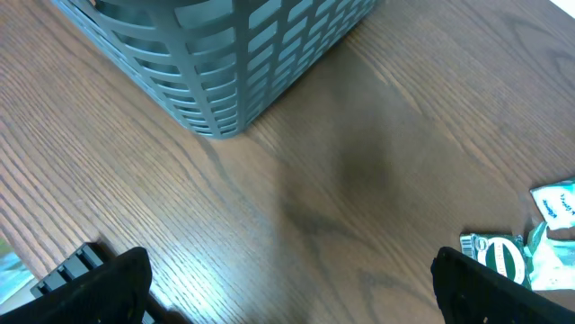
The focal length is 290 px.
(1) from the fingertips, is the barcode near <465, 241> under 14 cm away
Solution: nope
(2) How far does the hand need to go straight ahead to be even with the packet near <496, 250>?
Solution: Estimated 18.1 cm.
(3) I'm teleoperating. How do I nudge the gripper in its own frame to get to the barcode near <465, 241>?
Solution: Shift 20.6 cm right, 15.9 cm down and 19.3 cm forward.
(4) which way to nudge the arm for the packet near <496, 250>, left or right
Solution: Right, I think.
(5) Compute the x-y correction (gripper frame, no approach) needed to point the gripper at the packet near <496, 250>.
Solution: The sideways and vertical offset from the gripper's axis to the packet near <496, 250> is 23.5 cm right and 16.2 cm down.
